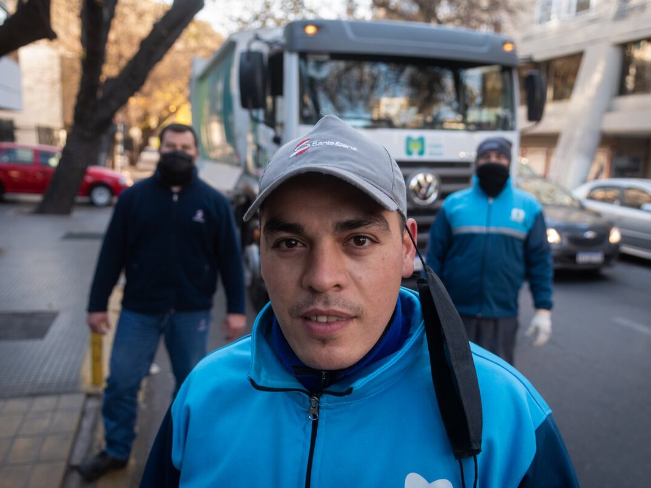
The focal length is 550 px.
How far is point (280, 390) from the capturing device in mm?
1286

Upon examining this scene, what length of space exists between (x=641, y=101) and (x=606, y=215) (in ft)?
40.3

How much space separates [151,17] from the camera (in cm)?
2490

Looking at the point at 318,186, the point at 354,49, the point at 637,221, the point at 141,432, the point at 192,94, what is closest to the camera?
the point at 318,186

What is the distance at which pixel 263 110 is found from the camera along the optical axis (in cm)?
593

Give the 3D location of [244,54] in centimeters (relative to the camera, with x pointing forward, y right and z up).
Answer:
(565, -83, 194)

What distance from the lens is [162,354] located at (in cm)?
581

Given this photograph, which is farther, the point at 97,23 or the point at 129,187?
the point at 97,23

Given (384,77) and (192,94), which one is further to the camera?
(192,94)

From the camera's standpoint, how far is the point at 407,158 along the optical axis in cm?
583

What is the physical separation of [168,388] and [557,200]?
8696mm

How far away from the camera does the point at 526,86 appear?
655 cm

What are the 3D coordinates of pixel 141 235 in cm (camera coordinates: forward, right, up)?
(344, -114, 5)

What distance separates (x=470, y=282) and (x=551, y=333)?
3331 mm

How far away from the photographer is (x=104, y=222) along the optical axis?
48.4 feet

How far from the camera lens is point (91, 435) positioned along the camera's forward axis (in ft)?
12.5

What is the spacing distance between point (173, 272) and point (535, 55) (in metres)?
27.4

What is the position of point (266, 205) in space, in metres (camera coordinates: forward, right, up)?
(1.30, -0.14, 0.09)

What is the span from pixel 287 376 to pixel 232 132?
7904mm

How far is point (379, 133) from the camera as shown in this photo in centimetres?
574

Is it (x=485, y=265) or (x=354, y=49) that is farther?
(x=354, y=49)

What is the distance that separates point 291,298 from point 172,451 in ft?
1.74

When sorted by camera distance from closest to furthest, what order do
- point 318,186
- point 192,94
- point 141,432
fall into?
point 318,186
point 141,432
point 192,94
